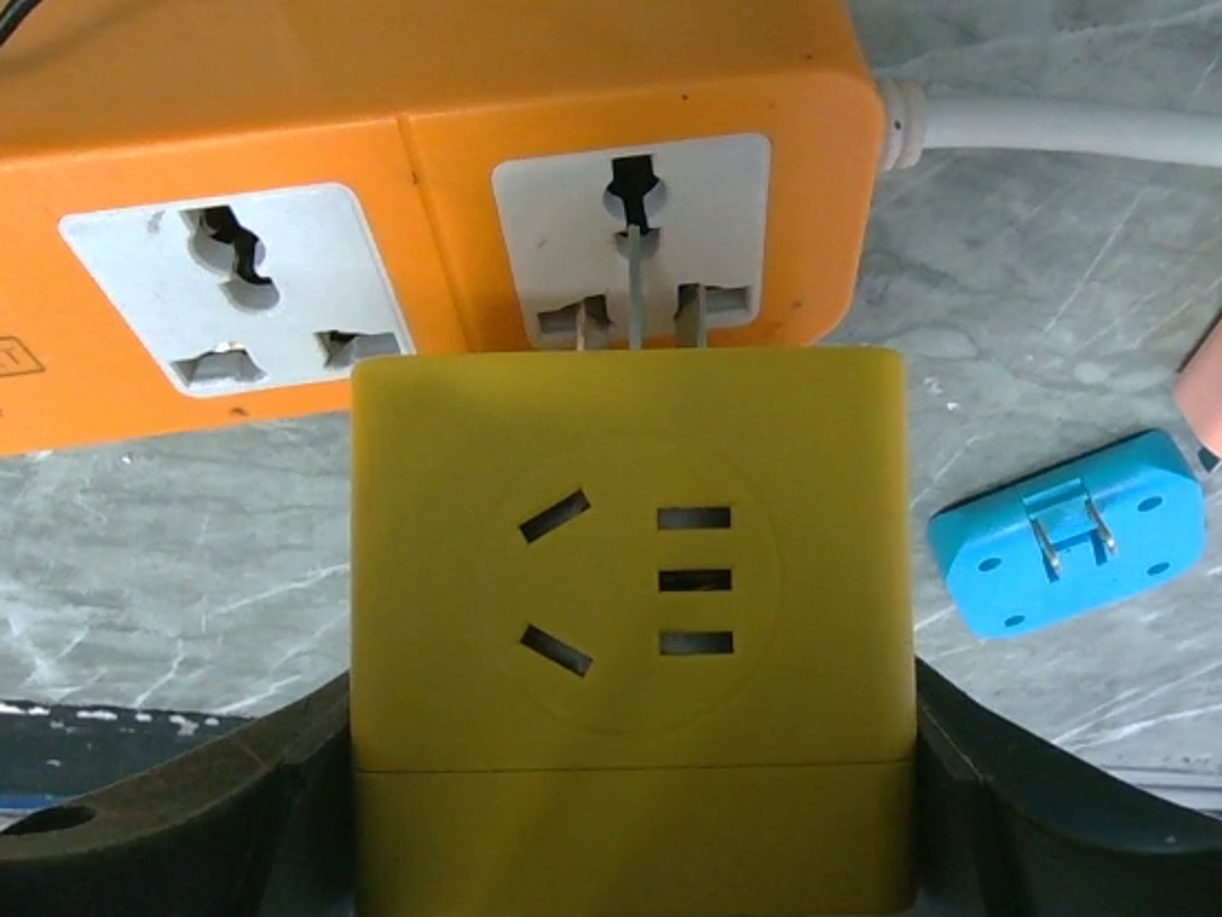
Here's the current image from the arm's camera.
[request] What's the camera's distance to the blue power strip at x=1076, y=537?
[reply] From the viewpoint of this photo, the blue power strip at x=1076, y=537 is 23.8 centimetres away.
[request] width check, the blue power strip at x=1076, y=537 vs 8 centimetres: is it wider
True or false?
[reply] False.
